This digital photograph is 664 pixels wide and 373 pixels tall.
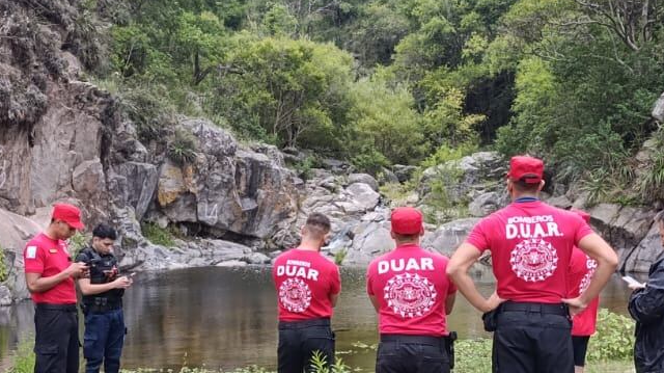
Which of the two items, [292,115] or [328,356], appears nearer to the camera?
[328,356]

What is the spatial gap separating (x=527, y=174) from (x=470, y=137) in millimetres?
45323

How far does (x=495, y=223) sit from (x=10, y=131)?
25.9 metres

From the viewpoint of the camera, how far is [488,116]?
5250cm

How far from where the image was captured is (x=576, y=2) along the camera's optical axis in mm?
35192

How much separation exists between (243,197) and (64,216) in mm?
31681

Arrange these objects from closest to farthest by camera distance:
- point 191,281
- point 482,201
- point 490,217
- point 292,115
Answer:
1. point 490,217
2. point 191,281
3. point 482,201
4. point 292,115

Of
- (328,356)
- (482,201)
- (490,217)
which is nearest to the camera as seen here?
(490,217)

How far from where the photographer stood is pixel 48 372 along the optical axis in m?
7.30

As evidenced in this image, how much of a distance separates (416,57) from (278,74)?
11.6 metres

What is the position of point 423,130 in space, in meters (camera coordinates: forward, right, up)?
(49.80, 5.18, 3.11)

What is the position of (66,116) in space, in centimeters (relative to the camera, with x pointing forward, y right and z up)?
(3097, -963, 248)

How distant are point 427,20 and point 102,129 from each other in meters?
26.4

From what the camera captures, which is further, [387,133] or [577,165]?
[387,133]

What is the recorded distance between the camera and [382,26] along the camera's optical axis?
59.1 m

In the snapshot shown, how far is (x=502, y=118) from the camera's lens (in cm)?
5218

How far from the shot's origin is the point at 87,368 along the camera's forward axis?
8.66 metres

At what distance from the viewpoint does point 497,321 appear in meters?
5.08

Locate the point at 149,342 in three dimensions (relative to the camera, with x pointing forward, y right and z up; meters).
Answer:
(15.64, -3.40, -2.90)

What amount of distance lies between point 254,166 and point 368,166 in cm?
960

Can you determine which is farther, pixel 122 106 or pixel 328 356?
pixel 122 106

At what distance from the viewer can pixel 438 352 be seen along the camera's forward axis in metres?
5.19

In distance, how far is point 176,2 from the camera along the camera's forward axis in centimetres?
4412
